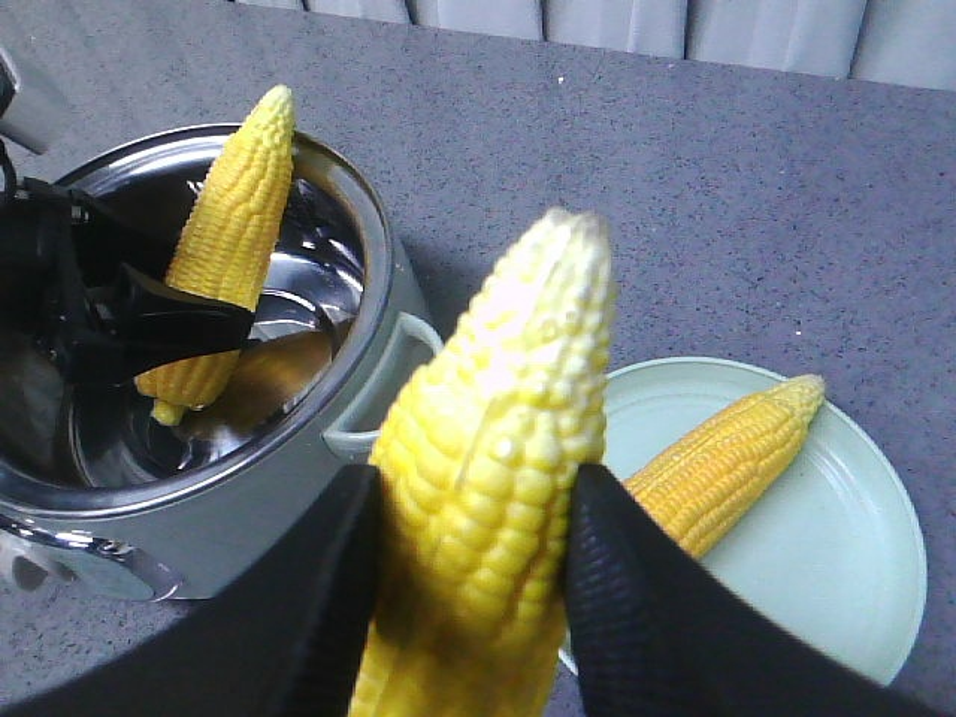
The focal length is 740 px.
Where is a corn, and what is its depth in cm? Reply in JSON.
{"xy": [489, 432], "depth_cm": 11.4}
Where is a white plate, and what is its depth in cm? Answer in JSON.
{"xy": [825, 556], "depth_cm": 37.7}
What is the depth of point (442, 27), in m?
0.697
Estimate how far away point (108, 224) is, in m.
0.386
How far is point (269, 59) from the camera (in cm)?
70.2
